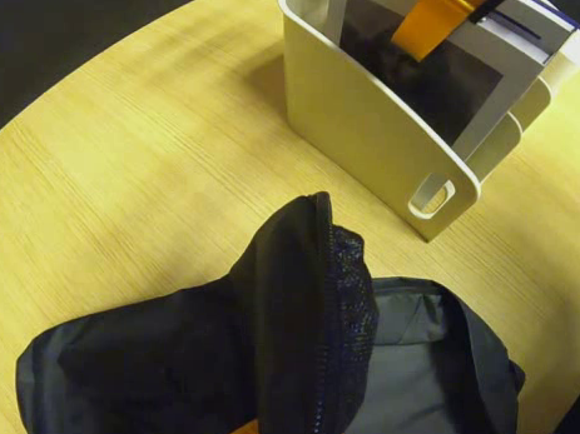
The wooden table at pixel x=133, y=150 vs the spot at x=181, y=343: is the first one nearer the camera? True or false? false
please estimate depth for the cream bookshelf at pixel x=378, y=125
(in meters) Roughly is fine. about 0.29 meters
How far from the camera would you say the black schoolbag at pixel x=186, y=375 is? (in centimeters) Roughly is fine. about 29 centimeters
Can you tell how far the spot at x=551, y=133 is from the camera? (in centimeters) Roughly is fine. about 46 centimeters
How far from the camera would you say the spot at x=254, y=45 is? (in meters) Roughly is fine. about 0.45 meters
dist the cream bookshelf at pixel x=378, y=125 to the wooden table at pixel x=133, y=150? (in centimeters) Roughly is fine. about 25 centimeters
